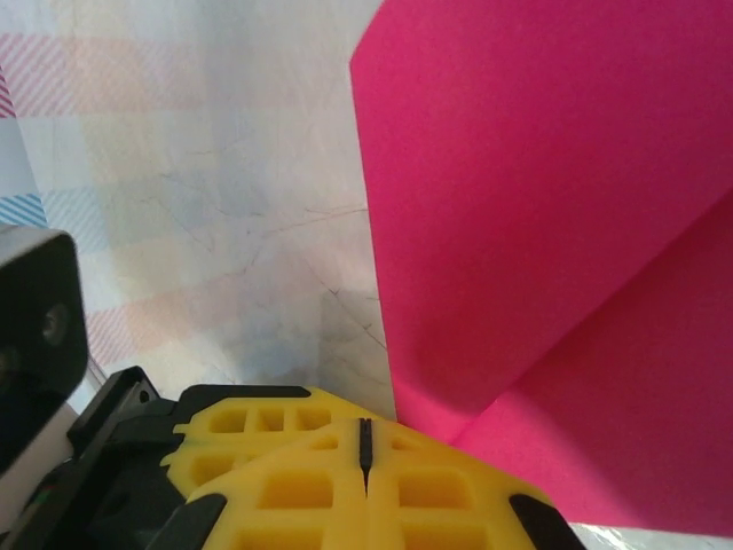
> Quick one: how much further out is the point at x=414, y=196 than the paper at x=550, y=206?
~2.2 cm.
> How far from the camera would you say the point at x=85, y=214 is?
~35.7 cm.
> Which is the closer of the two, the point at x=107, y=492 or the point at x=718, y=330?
The point at x=718, y=330.
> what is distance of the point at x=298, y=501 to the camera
~7.2 cm.
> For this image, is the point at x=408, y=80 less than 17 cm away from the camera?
Yes.
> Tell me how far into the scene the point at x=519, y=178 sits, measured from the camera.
~8.2 cm.
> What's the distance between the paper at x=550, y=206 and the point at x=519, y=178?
~0.8 cm.
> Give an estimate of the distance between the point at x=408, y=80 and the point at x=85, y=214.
~34.9 cm.
